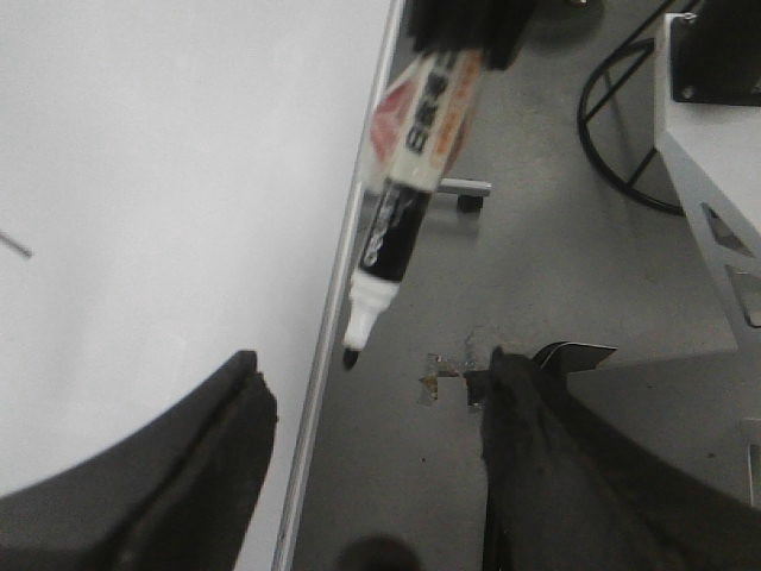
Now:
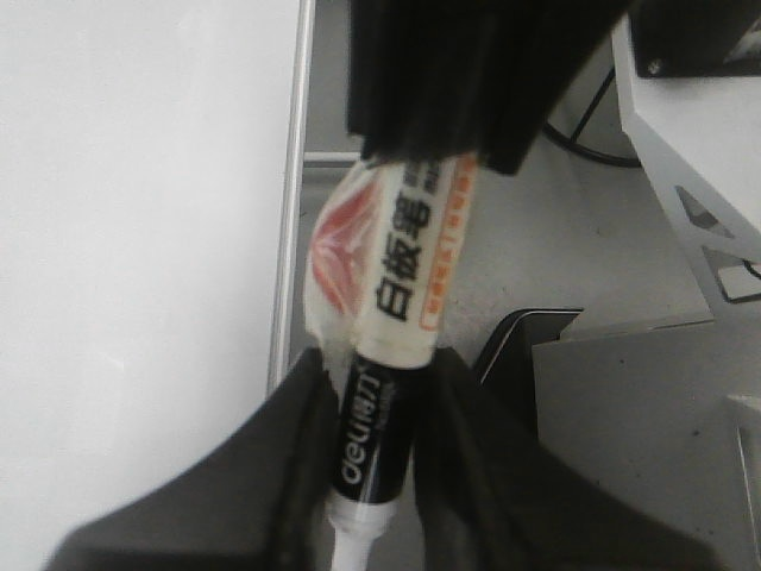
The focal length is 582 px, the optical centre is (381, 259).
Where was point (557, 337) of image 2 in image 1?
[592, 367]
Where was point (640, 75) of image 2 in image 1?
[674, 99]
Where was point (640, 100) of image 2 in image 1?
[672, 120]
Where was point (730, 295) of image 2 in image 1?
[753, 321]
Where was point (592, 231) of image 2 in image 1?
[640, 274]
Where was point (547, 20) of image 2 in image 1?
out of view
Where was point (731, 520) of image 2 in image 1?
hidden
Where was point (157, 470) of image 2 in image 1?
hidden
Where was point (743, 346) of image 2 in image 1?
out of view
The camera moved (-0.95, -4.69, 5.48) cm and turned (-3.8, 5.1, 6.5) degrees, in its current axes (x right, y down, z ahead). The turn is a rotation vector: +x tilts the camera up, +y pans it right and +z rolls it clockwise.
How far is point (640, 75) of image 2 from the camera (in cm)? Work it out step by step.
Match in image 1: (674, 99)
Lens distortion: small
Corrected for the turn = (674, 99) rotated by (3.8, -5.1, -6.5) degrees = (596, 35)
Disparity in x = 596 − 640 = -44 px
Pixels from centre = 596 − 381 = 215 px
Depth = (focal length × move right − pixels from centre × move ahead) / disparity = (582 × (-0.95) − 215 × 5.48) / (-44) = (-552.9 − 1178.2) / (-44) = -1731.1 / (-44) = 39.3 cm
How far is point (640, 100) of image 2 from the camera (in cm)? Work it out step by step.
Match in image 1: (672, 120)
Lens distortion: small
Corrected for the turn = (672, 120) rotated by (3.8, -5.1, -6.5) degrees = (596, 56)
Disparity in x = 596 − 640 = -44 px
Pixels from centre = 596 − 381 = 215 px
Depth = (focal length × move right − pixels from centre × move ahead) / disparity = (582 × (-0.95) − 215 × 5.48) / (-44) = (-552.9 − 1178.2) / (-44) = -1731.1 / (-44) = 39.3 cm
